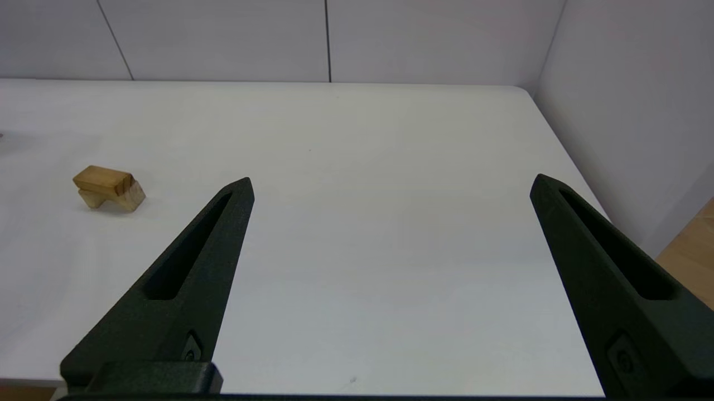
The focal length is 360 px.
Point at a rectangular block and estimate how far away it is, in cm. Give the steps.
Location: (102, 180)
Edge pixels: (77, 175), (130, 187)
Size in the image = sqrt((130 - 77)^2 + (187 - 175)^2) = 54 px
Physical size ≈ 6.2 cm
Distance = focal length * physical size / size in the image = 360 * 6.2 / 54 = 41.3 cm
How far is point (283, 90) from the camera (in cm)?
68.8
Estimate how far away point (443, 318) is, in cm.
32.6
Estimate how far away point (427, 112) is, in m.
0.62
